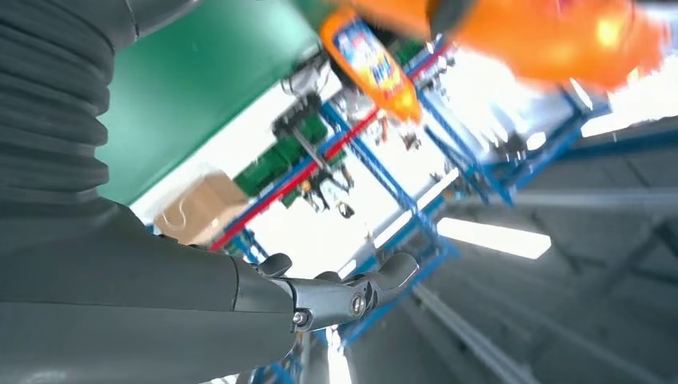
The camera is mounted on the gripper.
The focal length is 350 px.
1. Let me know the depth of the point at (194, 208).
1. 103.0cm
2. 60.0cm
1
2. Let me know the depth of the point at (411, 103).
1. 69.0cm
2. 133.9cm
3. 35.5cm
1
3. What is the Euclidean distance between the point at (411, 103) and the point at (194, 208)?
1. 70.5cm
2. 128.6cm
1
